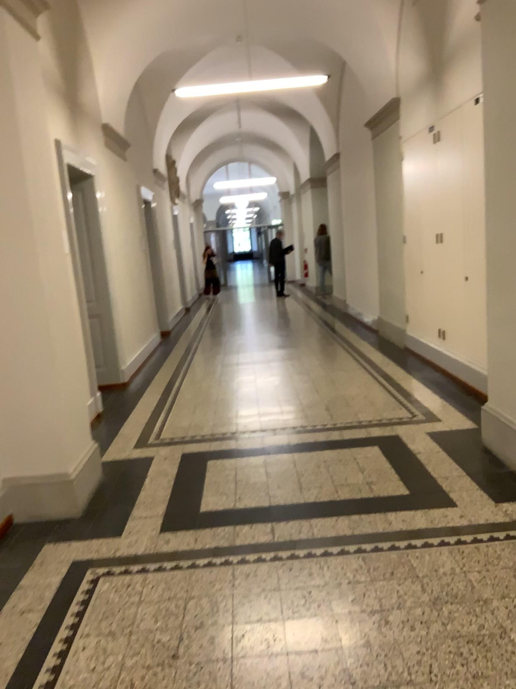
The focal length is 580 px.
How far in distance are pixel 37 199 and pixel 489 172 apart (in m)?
2.64

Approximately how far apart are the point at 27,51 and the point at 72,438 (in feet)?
7.32

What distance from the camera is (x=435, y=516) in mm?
2996

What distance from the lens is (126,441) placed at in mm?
4590

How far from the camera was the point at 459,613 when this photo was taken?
2232 mm

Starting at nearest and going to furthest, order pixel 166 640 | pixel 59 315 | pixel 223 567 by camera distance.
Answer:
pixel 166 640, pixel 223 567, pixel 59 315

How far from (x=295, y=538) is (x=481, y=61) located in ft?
10.2

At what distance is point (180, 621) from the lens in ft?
7.60

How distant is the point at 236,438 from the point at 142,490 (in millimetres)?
1018

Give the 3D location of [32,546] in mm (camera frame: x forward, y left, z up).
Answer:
(3023, 1186, -1065)

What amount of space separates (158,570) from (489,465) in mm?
2088

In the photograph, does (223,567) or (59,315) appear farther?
(59,315)

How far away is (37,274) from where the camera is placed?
326 centimetres

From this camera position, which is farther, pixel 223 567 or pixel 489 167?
pixel 489 167

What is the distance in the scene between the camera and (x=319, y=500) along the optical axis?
330 centimetres

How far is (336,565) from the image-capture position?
2.63 metres

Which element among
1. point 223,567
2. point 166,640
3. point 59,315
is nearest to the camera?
point 166,640

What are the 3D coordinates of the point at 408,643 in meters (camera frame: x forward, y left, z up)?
(2.09, -0.54, -1.09)

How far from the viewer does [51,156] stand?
11.5 feet

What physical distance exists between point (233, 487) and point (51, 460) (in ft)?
3.58

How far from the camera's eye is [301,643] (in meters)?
2.14

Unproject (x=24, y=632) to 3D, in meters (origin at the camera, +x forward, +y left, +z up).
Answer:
(2.33, 0.95, -1.17)
